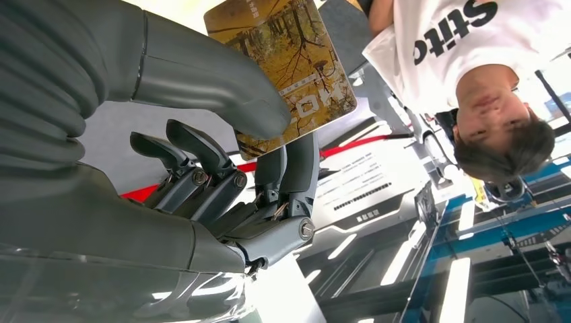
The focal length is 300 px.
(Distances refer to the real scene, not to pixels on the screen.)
line length the spot at pixel (358,17) to the spot at pixel (425,165): 18.8 feet.
depth offset the spot at pixel (374,221) relative to the spot at pixel (452,169): 19.9 feet.
camera depth of the spot at pixel (328,233): 28.8 feet.
extra depth of the spot at pixel (387,151) over the spot at pixel (358,17): 17.3 feet.
